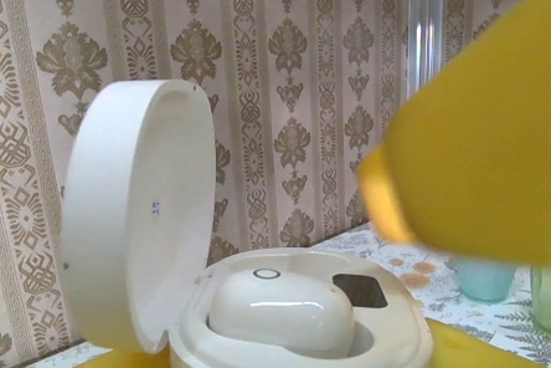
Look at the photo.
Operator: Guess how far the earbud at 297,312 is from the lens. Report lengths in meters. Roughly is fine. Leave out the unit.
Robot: 0.06
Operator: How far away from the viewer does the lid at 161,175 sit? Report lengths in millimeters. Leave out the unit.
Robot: 82
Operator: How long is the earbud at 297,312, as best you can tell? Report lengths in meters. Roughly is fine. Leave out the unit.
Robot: 0.02
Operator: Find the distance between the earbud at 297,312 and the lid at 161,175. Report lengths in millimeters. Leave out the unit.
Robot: 34
